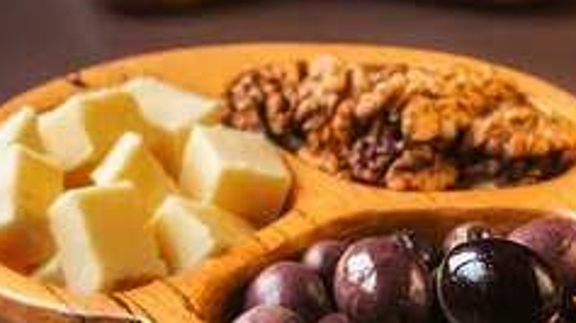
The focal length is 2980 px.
**What's the distance from my viewpoint to point (445, 304) in mm? Roughly is fine. Tell me briefly.**
It's 672 millimetres away.

**Say the depth of the cheese cube at (8, 207). Report lengths in mm. Roughly is fine. Tell me briefly.**
It's roughly 696 millimetres from the lens.

**Measure how far the cheese cube at (8, 207) and point (149, 263) are from each other. Report lengths in mm. Roughly is fine. Tell me briefly.**
Just about 35 millimetres.

**need distance point (445, 304) to point (455, 142)
Report lengths in mm. Roughly is fine. Tell me briefly.**
Roughly 74 millimetres in a straight line.

**depth from camera for point (346, 74)
Report lengths in mm. Roughly is fine. Tell me briefly.**
Looks like 755 millimetres.

**What's the depth of point (455, 142) in this frame in mm? Roughly is fine. Tell me briefly.**
I'd say 738 millimetres.

